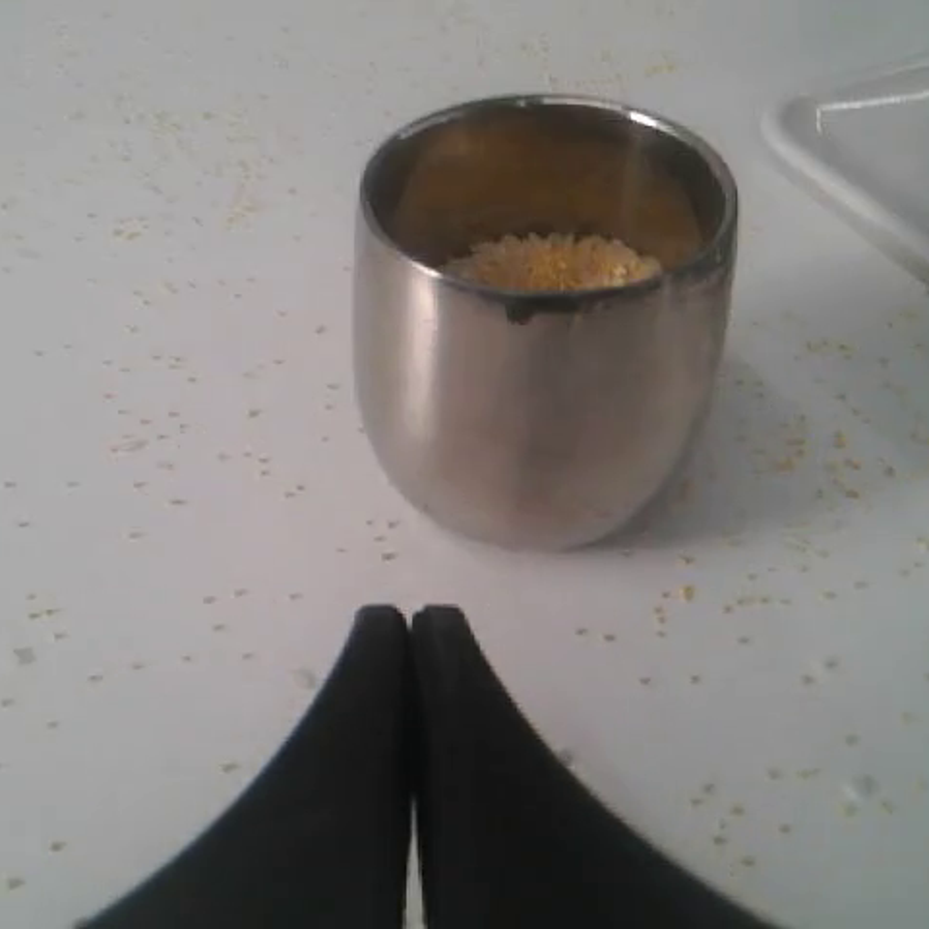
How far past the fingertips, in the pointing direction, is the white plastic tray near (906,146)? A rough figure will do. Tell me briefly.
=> Approx. 222mm.
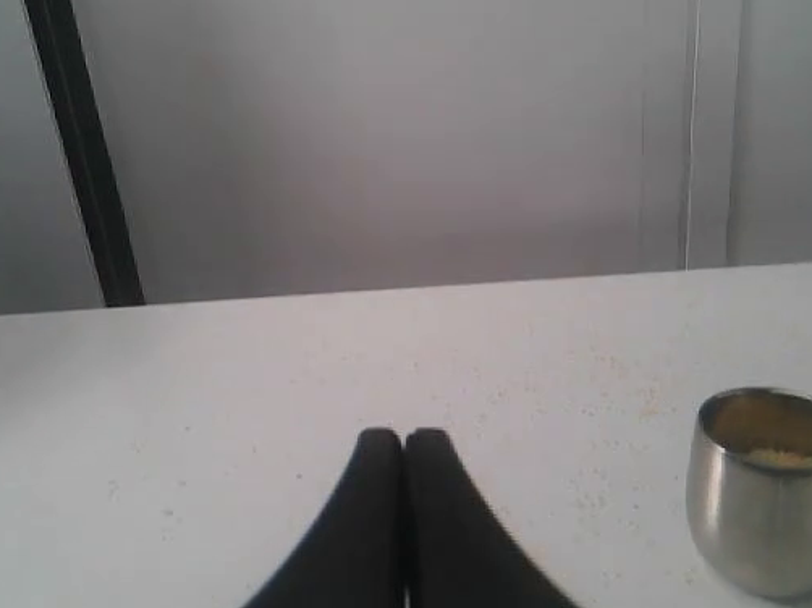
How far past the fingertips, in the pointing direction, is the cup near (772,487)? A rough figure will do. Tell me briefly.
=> Approx. 185mm.
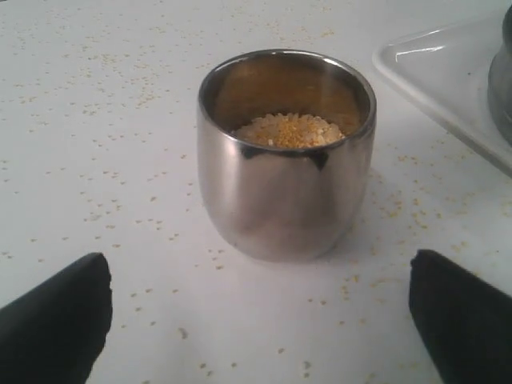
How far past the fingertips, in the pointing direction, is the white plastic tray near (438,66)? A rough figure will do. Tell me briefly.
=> Approx. 214mm.
